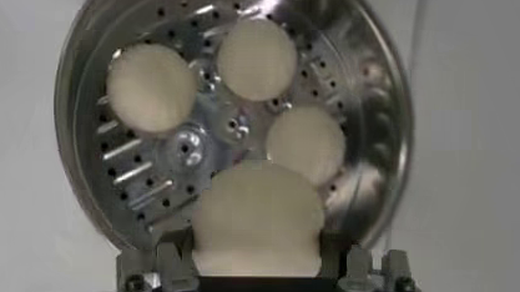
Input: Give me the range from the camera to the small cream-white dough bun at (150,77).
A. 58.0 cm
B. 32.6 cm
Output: B. 32.6 cm
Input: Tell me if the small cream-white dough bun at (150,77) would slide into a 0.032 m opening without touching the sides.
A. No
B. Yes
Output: A. No
